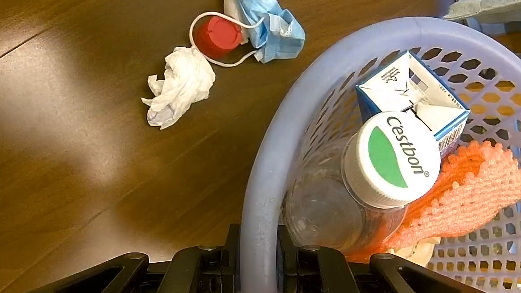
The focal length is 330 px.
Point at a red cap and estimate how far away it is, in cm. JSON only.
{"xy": [217, 37], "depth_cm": 26.6}
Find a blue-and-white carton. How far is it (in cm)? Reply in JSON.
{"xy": [403, 85], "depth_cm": 13.4}
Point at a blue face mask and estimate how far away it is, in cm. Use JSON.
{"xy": [279, 37], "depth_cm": 27.7}
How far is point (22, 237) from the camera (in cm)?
20.9
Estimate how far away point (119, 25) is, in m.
0.249
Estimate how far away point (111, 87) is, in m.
0.247
